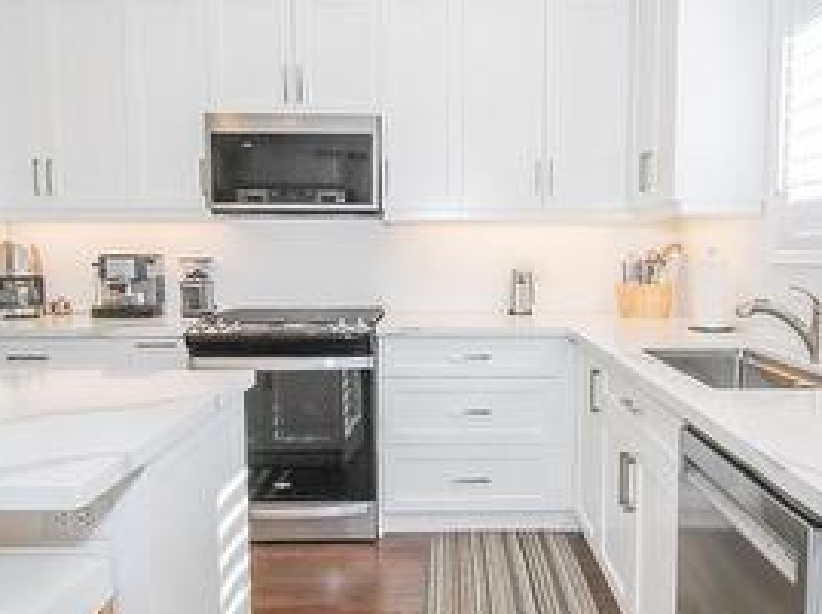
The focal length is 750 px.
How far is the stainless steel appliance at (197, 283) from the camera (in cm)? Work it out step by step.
Edge pixels: (196, 256), (198, 318)
Real span ≈ 29.3 cm
Span in the image = √((198 - 196)² + (318 - 256)²) = 62 px
Distance = focal length · real span / span in the image = 750 · 29.3 / 62 = 354.4 cm
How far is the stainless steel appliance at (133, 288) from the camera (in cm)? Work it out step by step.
Edge pixels: (94, 284), (165, 284)
Real span ≈ 33.1 cm
Span in the image = 165 - 94 = 71 px
Distance = focal length · real span / span in the image = 750 · 33.1 / 71 = 349.6 cm
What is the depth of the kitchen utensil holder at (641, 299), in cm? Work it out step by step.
Edge pixels: (616, 297), (673, 299)
Real span ≈ 25.4 cm
Span in the image = √((673 - 616)² + (299 - 297)²) = 57 px
Distance = focal length · real span / span in the image = 750 · 25.4 / 57 = 334.2 cm
